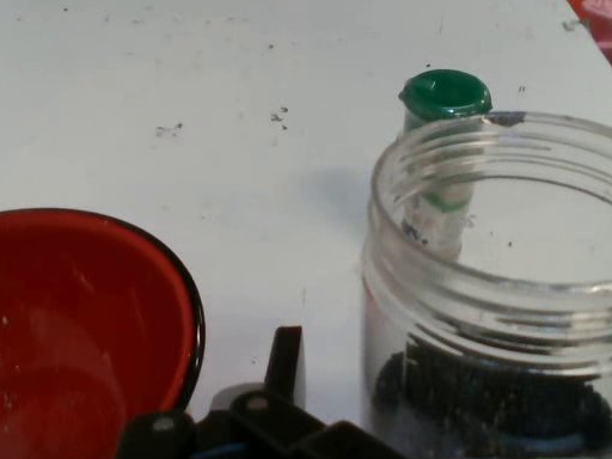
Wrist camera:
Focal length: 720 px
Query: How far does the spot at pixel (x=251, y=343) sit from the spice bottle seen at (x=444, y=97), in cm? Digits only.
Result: 14.2
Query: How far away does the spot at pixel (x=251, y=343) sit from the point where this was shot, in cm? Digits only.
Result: 33.9
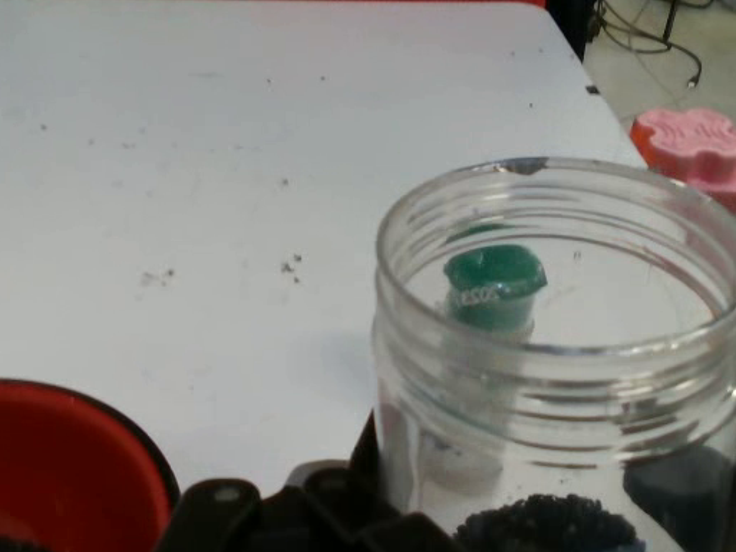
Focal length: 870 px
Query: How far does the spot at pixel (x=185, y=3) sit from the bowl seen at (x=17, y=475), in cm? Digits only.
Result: 57.2
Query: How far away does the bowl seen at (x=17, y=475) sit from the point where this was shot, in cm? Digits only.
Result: 30.6
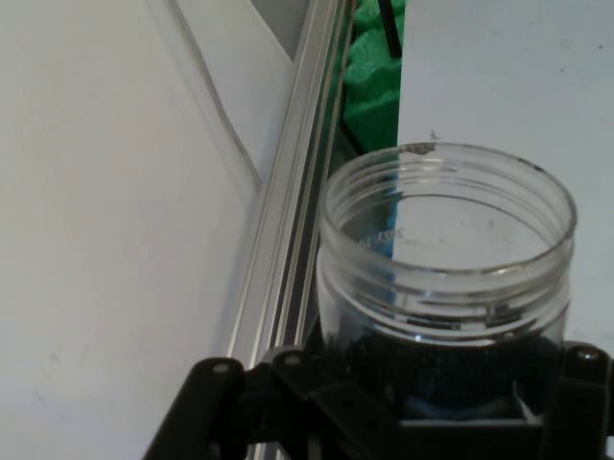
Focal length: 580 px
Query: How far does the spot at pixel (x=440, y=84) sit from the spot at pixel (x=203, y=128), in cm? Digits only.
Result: 26.8
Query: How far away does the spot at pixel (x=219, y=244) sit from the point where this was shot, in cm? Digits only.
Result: 64.3
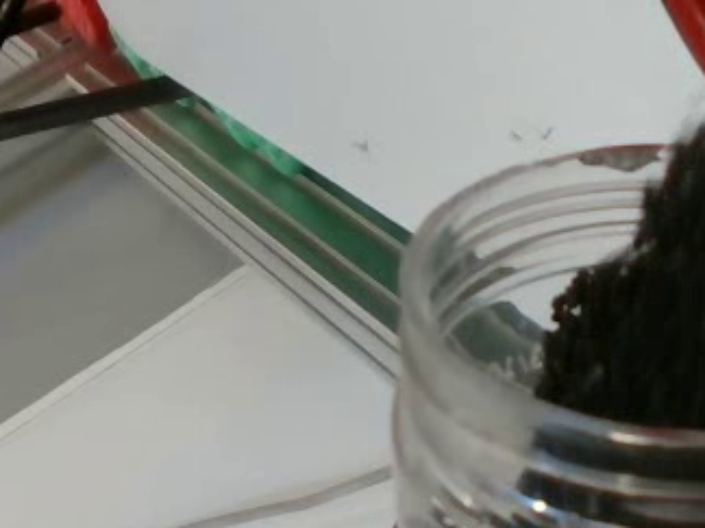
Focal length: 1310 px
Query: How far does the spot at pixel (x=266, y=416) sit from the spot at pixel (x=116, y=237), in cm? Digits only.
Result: 26.1
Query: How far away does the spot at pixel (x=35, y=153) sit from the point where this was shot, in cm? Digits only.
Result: 109.2
